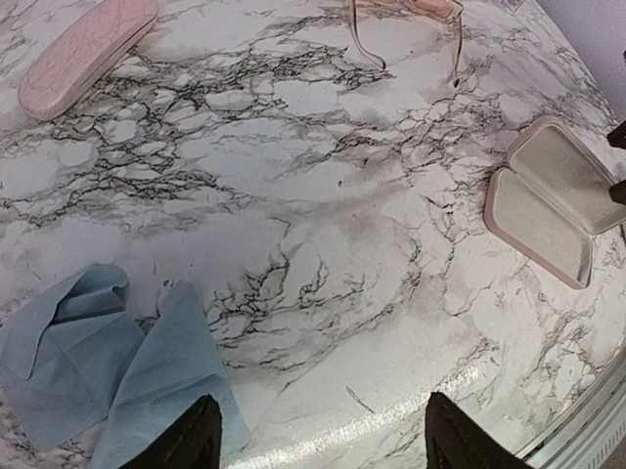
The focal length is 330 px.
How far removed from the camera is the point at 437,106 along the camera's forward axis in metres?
0.301

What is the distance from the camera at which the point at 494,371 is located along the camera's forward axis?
0.238 metres

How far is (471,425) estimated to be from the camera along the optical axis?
0.228 feet

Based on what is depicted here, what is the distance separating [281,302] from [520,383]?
226mm

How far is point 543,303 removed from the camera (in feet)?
0.882

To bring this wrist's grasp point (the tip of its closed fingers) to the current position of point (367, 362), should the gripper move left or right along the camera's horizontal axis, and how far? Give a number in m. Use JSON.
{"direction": "right", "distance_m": 0.032}

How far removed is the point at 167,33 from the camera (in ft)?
0.839

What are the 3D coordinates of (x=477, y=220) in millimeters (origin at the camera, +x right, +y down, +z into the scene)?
(142, -19, 273)

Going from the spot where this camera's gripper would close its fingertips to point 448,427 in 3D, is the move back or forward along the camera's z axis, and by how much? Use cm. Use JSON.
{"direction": "back", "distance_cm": 2.1}

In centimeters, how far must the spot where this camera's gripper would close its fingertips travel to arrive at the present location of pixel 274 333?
12.1

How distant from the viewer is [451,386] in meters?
0.227

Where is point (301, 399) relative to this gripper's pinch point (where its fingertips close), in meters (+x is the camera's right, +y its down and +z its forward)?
(-0.013, 0.052, 0.109)

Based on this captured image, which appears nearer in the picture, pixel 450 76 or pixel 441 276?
pixel 441 276

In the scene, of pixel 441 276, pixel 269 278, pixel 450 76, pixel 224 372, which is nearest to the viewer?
pixel 224 372

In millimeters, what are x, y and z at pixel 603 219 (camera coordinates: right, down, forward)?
(315, -24, 273)

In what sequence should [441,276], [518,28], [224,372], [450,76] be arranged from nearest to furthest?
[224,372] → [441,276] → [450,76] → [518,28]

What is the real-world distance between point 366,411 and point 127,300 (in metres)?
0.180

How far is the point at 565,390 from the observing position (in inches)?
9.89

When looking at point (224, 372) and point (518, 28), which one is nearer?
point (224, 372)

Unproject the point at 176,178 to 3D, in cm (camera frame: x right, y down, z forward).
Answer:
(-10.4, -4.6, 22.2)

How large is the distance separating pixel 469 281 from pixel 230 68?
0.903 ft

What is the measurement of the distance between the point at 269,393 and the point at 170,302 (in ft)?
0.287

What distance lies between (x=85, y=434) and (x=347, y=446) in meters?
0.184

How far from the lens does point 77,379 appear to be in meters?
0.167

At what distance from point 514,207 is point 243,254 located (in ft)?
0.835

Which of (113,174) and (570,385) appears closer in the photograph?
(113,174)

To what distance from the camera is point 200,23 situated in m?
0.267
